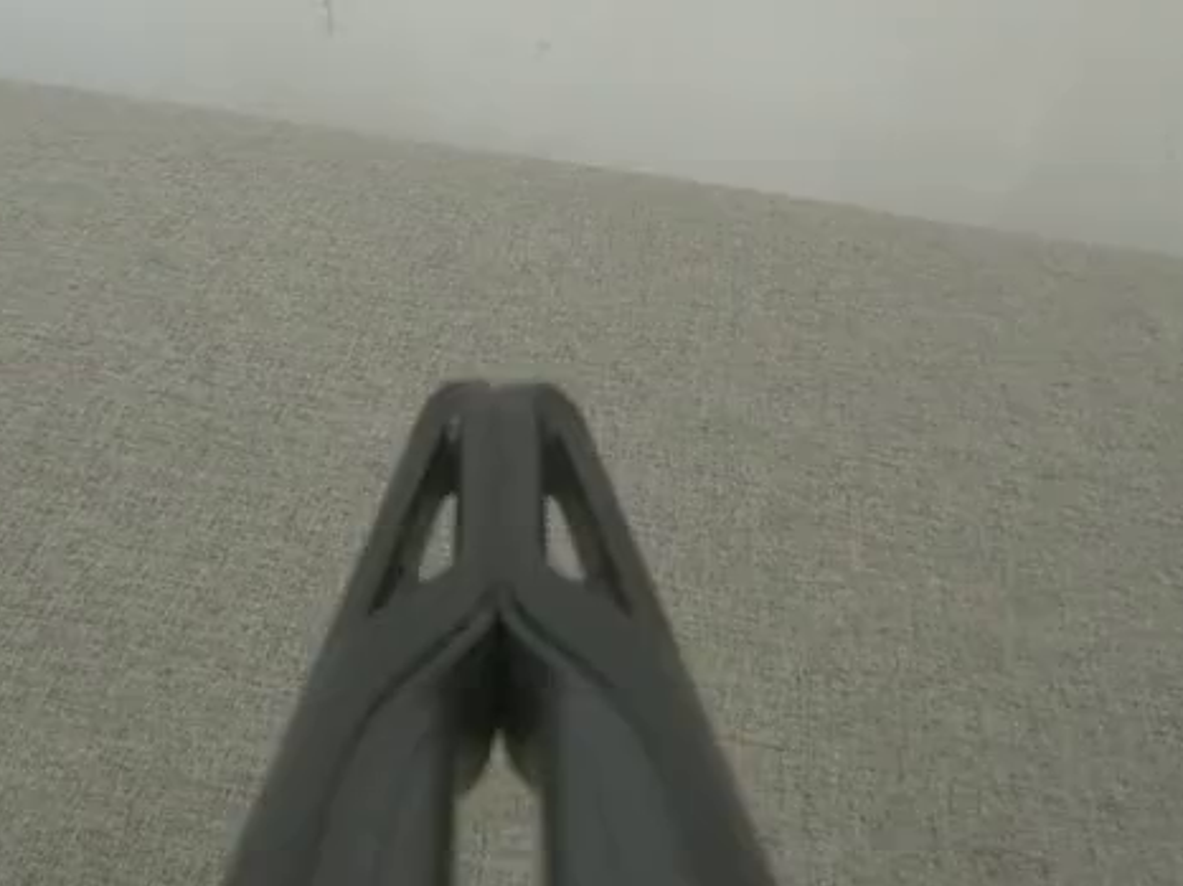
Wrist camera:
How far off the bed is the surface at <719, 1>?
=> 1.7 cm
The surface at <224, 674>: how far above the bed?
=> 0.0 cm
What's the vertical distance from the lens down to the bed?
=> 22.4 cm
